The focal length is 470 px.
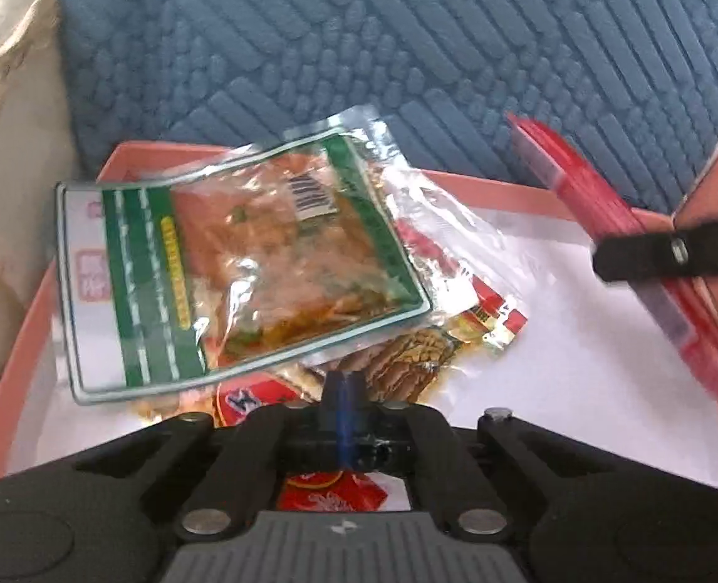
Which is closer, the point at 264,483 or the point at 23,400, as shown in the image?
the point at 264,483

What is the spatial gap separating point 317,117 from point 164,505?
18.1cm

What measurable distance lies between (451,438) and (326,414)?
0.03m

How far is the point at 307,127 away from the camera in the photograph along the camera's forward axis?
0.678 ft

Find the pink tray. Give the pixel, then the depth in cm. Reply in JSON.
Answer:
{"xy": [15, 356], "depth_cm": 15.1}

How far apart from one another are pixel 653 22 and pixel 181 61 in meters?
0.21

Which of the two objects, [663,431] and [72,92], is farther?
[663,431]

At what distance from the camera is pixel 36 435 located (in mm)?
154

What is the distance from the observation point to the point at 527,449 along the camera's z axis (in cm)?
8.1

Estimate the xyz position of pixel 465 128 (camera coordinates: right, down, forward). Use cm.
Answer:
(5.1, -7.7, 21.0)

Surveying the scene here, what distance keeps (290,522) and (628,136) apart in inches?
9.63

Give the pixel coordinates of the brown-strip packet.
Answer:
[403,362]

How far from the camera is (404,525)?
0.06 meters

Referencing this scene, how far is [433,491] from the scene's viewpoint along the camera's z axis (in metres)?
0.07

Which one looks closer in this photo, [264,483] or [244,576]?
[244,576]

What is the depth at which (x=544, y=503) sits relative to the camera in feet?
0.21

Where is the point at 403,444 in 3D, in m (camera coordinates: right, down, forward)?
(0.009, 0.032, 0.094)

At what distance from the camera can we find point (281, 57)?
0.17 metres

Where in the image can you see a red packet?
(253, 397)

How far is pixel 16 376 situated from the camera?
151 millimetres
